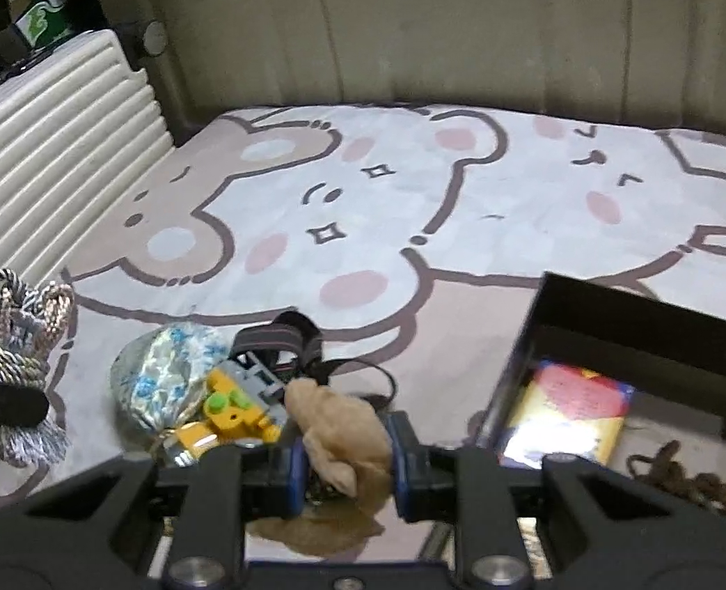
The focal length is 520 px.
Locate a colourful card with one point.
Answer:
(569, 418)

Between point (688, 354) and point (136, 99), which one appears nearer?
point (688, 354)

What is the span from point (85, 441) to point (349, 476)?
12.11 inches

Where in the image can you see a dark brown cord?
(690, 485)

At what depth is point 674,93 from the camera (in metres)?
0.461

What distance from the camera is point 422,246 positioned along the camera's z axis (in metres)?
0.414

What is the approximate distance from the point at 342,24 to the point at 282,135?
0.510 feet

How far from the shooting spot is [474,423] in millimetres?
299

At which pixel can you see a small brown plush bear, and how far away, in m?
(342, 425), 0.116 m

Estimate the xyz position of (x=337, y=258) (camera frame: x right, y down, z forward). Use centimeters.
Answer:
(-2.0, -2.9, 42.1)

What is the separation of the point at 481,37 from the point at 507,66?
0.044m

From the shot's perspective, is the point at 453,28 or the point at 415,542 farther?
the point at 453,28

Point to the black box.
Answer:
(523, 363)

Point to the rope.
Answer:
(19, 328)

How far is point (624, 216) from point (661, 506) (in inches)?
15.59

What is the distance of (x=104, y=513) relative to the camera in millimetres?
65

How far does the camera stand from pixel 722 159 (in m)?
0.431

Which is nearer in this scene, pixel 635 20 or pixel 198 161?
pixel 635 20

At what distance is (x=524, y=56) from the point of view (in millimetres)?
510

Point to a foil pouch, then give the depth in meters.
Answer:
(165, 370), 0.326 meters

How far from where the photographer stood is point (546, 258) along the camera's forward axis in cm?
38.3

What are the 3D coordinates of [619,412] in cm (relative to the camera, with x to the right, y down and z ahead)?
(14.6, 6.6, 26.4)

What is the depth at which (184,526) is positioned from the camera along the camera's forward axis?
0.064 metres
